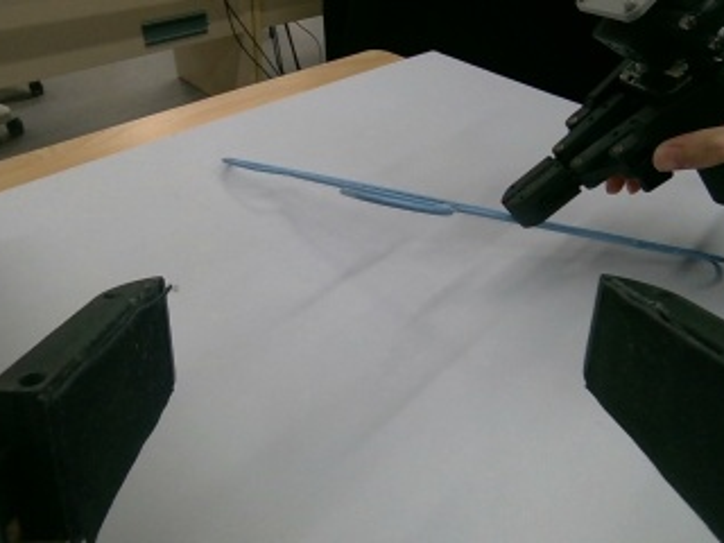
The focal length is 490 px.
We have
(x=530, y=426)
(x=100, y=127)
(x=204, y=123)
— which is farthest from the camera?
(x=100, y=127)

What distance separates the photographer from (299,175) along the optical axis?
422 millimetres

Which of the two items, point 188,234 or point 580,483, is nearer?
point 580,483

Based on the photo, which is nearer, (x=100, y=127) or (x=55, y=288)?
(x=55, y=288)

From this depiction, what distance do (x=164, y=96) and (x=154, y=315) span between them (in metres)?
2.07

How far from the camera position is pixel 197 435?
241 millimetres

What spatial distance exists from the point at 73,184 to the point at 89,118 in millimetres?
1586

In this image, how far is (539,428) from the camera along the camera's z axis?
261 mm

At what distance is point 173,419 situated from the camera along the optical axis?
246 millimetres

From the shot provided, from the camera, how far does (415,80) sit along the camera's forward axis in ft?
1.97

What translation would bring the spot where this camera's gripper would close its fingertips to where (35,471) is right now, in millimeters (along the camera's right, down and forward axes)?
(-42, 17, -56)

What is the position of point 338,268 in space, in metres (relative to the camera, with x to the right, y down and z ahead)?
(-0.017, -0.002, 0.342)

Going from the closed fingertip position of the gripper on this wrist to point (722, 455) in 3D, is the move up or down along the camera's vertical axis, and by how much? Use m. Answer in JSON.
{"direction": "down", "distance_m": 0.018}

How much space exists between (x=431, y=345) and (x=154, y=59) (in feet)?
7.64

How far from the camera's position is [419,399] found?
268 millimetres

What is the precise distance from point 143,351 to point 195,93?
2.07 meters

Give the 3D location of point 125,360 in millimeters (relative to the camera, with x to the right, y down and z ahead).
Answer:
(-37, 14, 75)

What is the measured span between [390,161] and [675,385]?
1.290ft

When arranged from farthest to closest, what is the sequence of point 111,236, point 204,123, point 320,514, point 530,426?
point 204,123 → point 111,236 → point 530,426 → point 320,514

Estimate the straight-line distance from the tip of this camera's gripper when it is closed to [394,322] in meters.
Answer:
0.20

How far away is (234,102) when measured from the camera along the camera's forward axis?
1.867 feet

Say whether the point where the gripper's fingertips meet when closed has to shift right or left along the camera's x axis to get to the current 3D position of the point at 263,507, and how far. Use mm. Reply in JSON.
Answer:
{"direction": "left", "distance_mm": 46}

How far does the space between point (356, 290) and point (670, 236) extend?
25.4 cm

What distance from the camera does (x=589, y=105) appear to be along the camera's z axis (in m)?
0.32

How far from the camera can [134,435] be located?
7.8 centimetres

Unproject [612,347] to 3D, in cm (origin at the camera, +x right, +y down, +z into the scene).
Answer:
(4.5, 1.4, 9.2)

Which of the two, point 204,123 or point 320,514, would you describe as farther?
point 204,123
